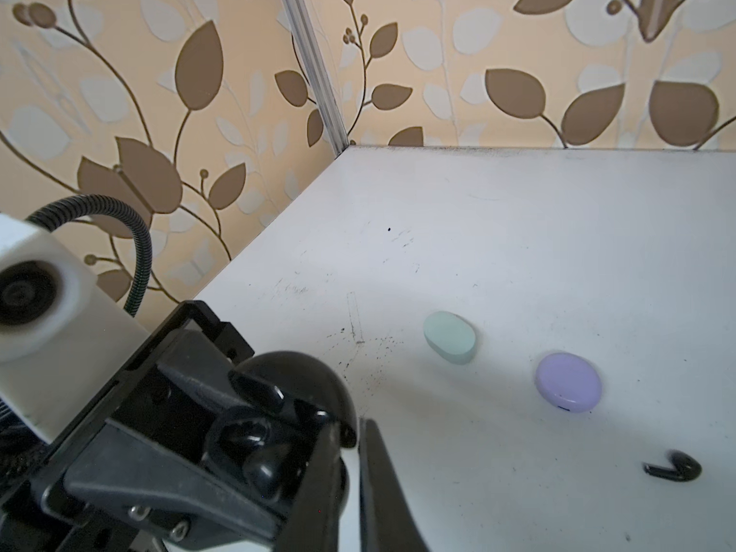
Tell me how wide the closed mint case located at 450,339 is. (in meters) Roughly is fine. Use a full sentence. A grasp on the closed mint case located at 450,339 requires a jaw opening of about 0.06 m.
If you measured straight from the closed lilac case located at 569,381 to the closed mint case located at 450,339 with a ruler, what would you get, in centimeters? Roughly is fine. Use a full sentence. As the crow flies, the closed lilac case located at 569,381 to the closed mint case located at 450,339 is 11 cm.
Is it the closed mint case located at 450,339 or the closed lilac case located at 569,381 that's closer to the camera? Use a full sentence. Between the closed mint case located at 450,339 and the closed lilac case located at 569,381, the one that comes first in depth is the closed lilac case.
